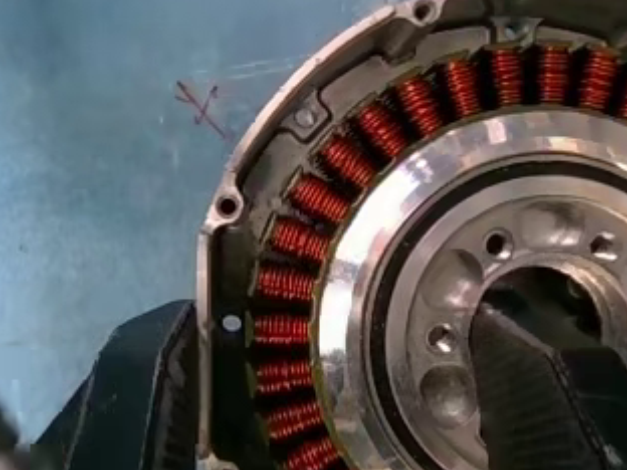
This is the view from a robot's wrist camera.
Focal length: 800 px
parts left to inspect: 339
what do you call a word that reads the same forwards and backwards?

it's called a palindrome.

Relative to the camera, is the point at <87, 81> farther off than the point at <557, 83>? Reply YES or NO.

YES

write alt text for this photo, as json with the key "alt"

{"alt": "an open motor with a ring of copper coils on a blue surface, with dark gripper fingers at the bottom"}

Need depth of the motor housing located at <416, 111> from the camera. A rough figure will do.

about 4 inches

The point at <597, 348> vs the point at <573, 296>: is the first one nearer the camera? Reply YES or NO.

YES

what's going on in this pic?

a gripper with dark fingers is positioned at a round metal motor part with copper windings, which sits on a blue surface.

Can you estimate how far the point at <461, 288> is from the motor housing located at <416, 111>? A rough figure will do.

about 1 inch

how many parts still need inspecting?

there are 339 parts left to inspect.

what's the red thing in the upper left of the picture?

a hand-drawn x-like mark

